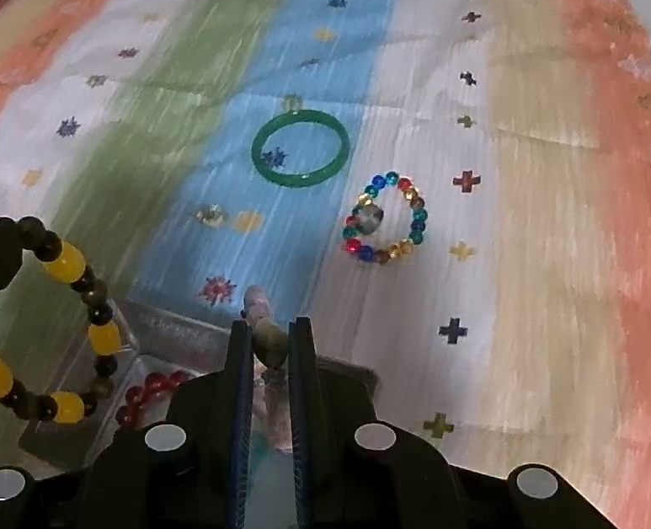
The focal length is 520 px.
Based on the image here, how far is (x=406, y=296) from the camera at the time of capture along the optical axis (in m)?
0.31

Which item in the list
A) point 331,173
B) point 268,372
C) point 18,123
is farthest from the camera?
point 18,123

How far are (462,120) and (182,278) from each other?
0.24 m

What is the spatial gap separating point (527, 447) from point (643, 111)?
33.1 cm

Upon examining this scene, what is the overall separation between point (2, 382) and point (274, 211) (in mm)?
241

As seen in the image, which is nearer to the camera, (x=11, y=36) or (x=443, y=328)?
(x=443, y=328)

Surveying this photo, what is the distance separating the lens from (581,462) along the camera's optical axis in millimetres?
245

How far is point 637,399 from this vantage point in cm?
26.3

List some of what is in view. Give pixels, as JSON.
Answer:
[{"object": "clear box", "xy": [146, 339]}, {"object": "yellow-and-dark bead bracelet", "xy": [53, 331]}]

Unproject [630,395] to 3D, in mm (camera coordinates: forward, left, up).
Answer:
(265, -183, -81)

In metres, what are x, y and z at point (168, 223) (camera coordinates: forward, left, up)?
(0.342, 0.106, 0.027)

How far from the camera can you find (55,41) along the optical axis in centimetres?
47.7

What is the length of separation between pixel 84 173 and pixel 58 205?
3.5 cm

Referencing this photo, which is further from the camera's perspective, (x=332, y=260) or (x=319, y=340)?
(x=332, y=260)

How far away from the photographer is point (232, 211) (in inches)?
13.68

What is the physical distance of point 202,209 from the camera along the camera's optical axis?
348 millimetres

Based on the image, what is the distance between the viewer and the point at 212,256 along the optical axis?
1.074 feet

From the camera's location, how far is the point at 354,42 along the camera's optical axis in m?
0.45
